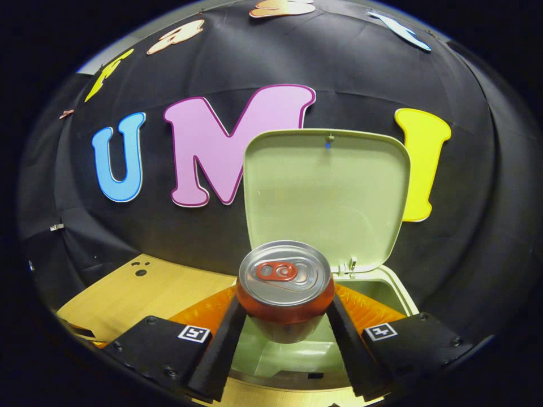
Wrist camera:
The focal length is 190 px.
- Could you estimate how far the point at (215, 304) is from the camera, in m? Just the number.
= 0.098
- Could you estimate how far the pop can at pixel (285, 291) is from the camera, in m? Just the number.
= 0.089
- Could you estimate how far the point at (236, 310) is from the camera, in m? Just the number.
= 0.094
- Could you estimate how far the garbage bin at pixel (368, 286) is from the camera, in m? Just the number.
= 0.202
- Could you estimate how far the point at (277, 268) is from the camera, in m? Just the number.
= 0.103
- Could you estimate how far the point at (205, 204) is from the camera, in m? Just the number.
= 0.466
